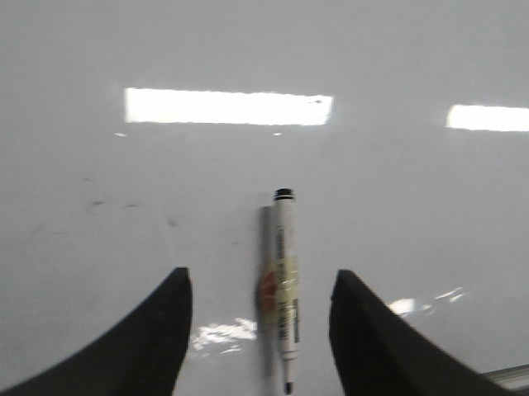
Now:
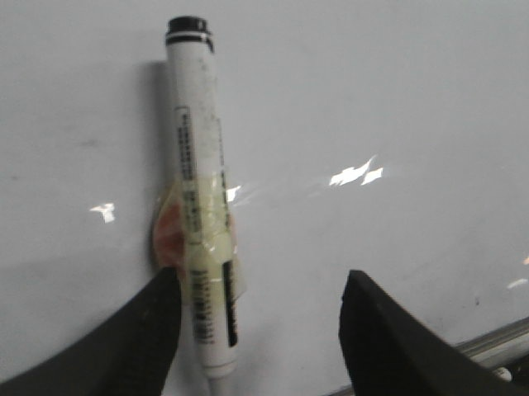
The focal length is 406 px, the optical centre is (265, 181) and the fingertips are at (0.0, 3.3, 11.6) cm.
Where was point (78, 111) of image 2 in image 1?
[232, 228]
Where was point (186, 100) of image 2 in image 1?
[282, 223]
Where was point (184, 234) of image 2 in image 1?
[275, 285]
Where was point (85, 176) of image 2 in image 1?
[231, 258]
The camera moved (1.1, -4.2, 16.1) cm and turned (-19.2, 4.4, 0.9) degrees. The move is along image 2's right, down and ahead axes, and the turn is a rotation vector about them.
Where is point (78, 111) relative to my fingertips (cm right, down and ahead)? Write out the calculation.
Match in image 1: (232, 228)
Lens distortion: small
With the camera's turn undone = (232, 228) rotated by (19.2, -4.4, -0.9) degrees = (199, 91)
Shift in x = 199 - 78 = 121 px
Pixels from centre = 199 - 265 = -66 px
Depth = (focal length · move right - pixels from centre · move ahead) / shift = (406 · 1.1 - (-66) · 16.1) / 121 = (446.6 - (-1062.6)) / 121 = 1509.2 / 121 = 12.5 cm
Right of the camera = (x - centre x) · depth / focal length = (78 - 265) · 12.5 / 406 = -5.8 cm
Down from the camera = (y - centre y) · depth / focal length = (111 - 181) · 12.5 / 406 = -2.2 cm
From the fingertips = (right, down, depth) - fingertips = (-5.8, -2.2, 12.5) - (0.0, 3.3, 11.6) = (-5.8, -5.5, 0.9) cm
Would the fingertips close on that exact spot? no
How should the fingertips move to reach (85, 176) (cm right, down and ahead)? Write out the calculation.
Match in image 1: (231, 258)
Lens distortion: small
With the camera's turn undone = (231, 258) rotated by (19.2, -4.4, -0.9) degrees = (200, 121)
Shift in x = 200 - 85 = 115 px
Pixels from centre = 200 - 265 = -65 px
Depth = (focal length · move right - pixels from centre · move ahead) / shift = (406 · 1.1 - (-65) · 16.1) / 115 = (446.6 - (-1046.5)) / 115 = 1493.1 / 115 = 13.0 cm
Right of the camera = (x - centre x) · depth / focal length = (85 - 265) · 13.0 / 406 = -5.8 cm
Down from the camera = (y - centre y) · depth / focal length = (176 - 181) · 13.0 / 406 = -0.2 cm
From the fingertips = (right, down, depth) - fingertips = (-5.8, -0.2, 13.0) - (0.0, 3.3, 11.6) = (-5.8, -3.5, 1.4) cm
Would the fingertips close on that exact spot? no
